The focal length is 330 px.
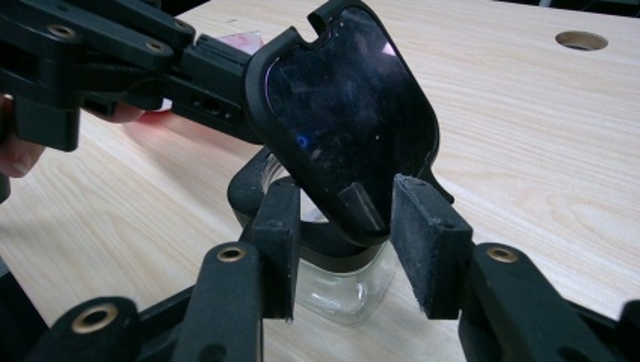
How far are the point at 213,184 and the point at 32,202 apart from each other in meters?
0.157

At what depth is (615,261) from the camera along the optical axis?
19.4 centimetres

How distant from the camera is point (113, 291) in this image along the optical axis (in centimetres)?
21.2

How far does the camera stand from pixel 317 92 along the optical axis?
119mm

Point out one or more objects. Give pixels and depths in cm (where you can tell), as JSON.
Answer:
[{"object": "clear jar", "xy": [343, 290]}, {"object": "hinged lid", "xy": [347, 112], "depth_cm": 12.6}]

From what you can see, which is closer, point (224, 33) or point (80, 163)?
point (80, 163)

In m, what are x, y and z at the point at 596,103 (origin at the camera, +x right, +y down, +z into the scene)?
(0.249, -0.070, 0.292)

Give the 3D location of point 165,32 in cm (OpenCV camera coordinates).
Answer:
(-5.1, -4.9, 10.9)

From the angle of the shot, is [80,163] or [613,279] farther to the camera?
[80,163]

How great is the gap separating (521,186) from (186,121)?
1.003 feet

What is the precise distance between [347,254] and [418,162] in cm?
5.0

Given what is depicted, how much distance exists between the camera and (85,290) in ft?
0.704

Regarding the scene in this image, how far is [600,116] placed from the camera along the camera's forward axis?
0.922ft

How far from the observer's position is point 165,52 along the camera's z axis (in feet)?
0.320

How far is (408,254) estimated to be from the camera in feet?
0.285

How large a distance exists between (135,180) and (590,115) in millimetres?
400

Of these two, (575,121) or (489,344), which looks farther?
(575,121)

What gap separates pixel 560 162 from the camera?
0.251 m
